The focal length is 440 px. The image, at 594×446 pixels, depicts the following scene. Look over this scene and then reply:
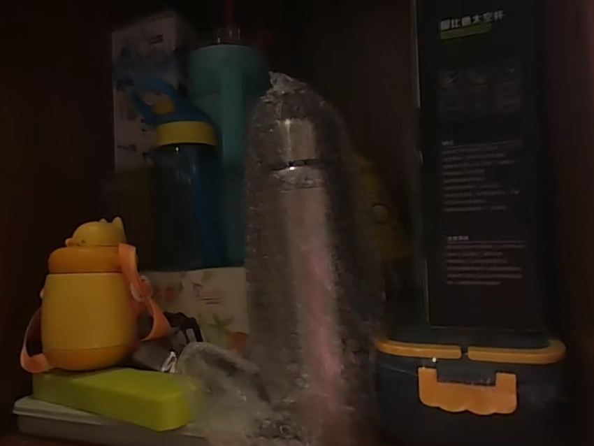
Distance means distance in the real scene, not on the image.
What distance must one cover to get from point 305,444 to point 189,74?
16.89 inches

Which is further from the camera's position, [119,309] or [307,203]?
[119,309]

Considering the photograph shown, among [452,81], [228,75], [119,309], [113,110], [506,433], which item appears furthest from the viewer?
[113,110]

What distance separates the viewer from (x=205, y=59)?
501 millimetres

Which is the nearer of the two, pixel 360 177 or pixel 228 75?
pixel 360 177

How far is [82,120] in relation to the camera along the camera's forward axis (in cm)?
48.9

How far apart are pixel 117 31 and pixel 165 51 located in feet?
0.261

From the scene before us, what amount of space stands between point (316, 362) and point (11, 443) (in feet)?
0.967

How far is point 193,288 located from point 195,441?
15.0 centimetres

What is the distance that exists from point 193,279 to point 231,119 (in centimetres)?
16.6

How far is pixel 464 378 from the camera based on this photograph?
11.26 inches

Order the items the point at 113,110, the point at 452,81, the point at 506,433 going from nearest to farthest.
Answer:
the point at 506,433, the point at 452,81, the point at 113,110

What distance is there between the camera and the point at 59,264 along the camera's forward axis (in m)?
0.396

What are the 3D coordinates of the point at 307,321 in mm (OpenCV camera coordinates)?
(7, 70, 313)

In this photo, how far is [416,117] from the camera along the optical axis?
0.324m

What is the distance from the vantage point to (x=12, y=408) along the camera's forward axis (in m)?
0.399

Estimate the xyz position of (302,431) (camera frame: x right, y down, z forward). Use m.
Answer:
(0.003, 0.139, 0.293)

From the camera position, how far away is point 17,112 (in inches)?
16.21

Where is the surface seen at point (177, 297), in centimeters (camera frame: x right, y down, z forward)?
(-11.8, 7.4, 43.6)

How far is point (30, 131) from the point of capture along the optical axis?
0.426m

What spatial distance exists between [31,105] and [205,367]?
1.001 feet

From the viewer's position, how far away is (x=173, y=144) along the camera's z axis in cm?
44.8

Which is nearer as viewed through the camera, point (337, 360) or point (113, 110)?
point (337, 360)
